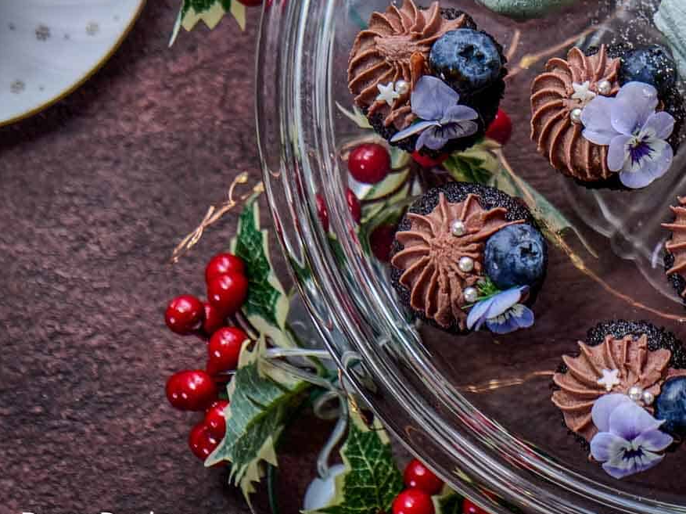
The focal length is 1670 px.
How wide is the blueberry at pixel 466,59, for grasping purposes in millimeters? 17 mm
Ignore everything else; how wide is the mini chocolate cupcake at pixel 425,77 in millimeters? 38 mm
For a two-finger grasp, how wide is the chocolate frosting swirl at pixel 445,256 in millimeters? 31 mm
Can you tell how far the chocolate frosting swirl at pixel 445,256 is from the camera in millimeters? 399 mm
